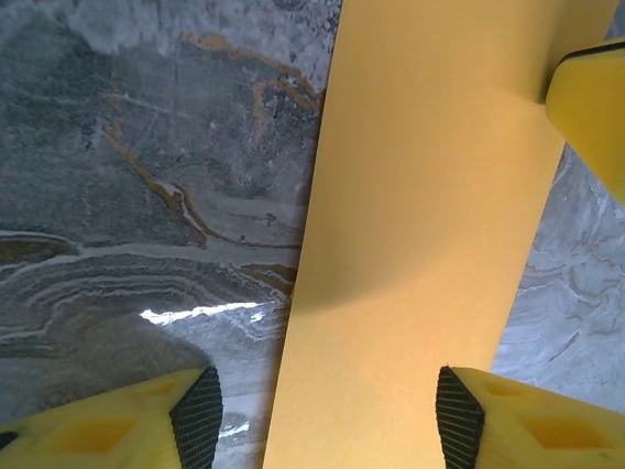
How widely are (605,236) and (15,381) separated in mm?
209

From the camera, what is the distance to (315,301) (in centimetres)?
10.2

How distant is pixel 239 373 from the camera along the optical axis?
9.8cm

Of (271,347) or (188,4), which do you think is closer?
(188,4)

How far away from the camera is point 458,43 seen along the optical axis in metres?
0.098

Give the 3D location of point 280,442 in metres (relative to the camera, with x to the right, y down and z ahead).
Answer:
(-0.008, 0.055, 0.114)

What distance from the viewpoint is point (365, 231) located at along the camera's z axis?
0.103 metres

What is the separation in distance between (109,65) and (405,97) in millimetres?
60

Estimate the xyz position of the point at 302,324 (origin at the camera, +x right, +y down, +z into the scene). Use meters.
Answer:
(-0.002, 0.021, 0.103)

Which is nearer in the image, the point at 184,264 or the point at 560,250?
the point at 184,264

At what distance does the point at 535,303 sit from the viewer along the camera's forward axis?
16.8 cm

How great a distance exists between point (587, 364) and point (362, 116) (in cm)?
21.9

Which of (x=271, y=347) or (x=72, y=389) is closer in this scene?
(x=72, y=389)

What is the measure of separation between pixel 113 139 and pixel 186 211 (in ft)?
0.056

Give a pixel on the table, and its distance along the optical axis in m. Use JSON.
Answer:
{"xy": [131, 184], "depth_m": 0.071}

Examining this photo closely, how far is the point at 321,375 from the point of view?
0.372 ft

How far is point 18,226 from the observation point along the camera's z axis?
0.064 m

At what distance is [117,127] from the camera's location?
6.7 centimetres
